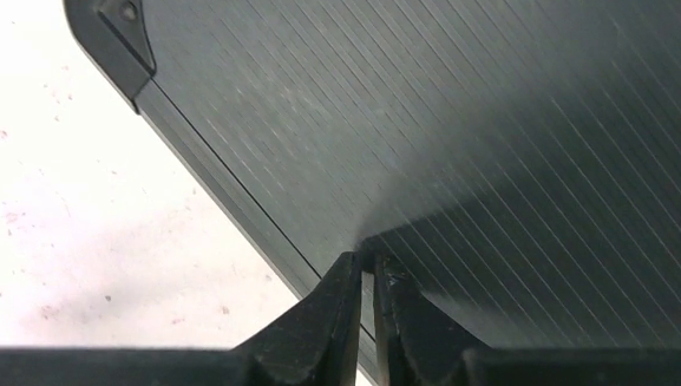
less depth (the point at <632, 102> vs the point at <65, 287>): The point at <632, 102>
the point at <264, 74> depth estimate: 5.6 inches
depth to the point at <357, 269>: 5.3 inches
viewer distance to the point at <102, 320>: 14.5 inches
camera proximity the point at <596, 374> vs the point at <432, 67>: The point at <596, 374>
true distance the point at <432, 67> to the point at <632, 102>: 1.8 inches
